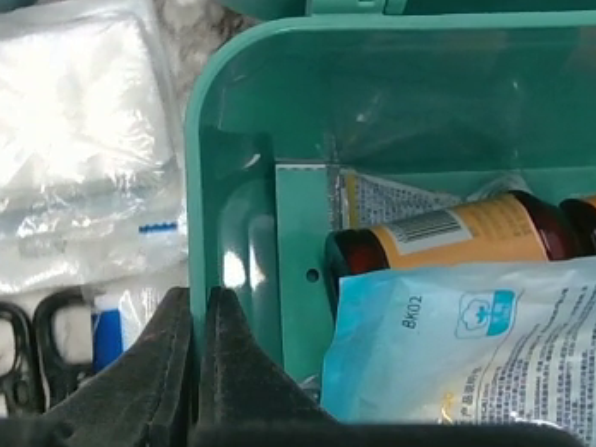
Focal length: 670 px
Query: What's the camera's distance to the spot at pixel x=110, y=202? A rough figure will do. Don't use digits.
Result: Twenty-four centimetres
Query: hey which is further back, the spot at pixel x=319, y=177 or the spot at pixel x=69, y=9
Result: The spot at pixel x=69, y=9
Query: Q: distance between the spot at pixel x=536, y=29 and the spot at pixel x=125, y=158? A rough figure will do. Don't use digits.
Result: Fourteen centimetres
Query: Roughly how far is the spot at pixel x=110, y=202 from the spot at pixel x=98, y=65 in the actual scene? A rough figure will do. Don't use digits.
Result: Five centimetres
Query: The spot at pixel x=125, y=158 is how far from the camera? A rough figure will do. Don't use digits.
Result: Twenty-three centimetres
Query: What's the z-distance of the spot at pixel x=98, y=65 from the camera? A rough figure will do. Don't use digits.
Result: Twenty-three centimetres
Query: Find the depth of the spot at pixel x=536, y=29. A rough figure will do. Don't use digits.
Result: Fourteen centimetres
